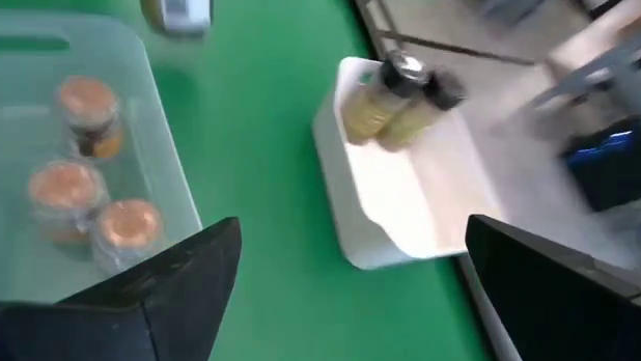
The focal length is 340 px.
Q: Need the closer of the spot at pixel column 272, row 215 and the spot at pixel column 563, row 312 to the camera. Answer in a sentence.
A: Of the spot at pixel column 272, row 215 and the spot at pixel column 563, row 312, the lower depth value goes to the spot at pixel column 563, row 312.
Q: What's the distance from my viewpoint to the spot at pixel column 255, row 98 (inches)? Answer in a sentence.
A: The picture puts the spot at pixel column 255, row 98 at a depth of 14.2 inches.
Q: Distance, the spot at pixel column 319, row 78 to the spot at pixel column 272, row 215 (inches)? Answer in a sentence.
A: Measured in 3D, the distance from the spot at pixel column 319, row 78 to the spot at pixel column 272, row 215 is 7.7 inches.
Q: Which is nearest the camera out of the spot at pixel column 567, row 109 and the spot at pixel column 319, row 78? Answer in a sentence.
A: Of the spot at pixel column 567, row 109 and the spot at pixel column 319, row 78, the camera is closer to the spot at pixel column 319, row 78.
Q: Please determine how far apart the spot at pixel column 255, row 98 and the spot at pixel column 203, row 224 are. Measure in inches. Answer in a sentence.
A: Measured point to point, the spot at pixel column 255, row 98 and the spot at pixel column 203, row 224 are 5.9 inches apart.
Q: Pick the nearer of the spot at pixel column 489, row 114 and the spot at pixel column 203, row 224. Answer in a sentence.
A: When the spot at pixel column 489, row 114 and the spot at pixel column 203, row 224 are compared by distance to the camera, the closer is the spot at pixel column 203, row 224.
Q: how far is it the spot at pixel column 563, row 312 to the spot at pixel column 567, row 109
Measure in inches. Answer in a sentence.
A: The spot at pixel column 563, row 312 and the spot at pixel column 567, row 109 are 142.1 inches apart.
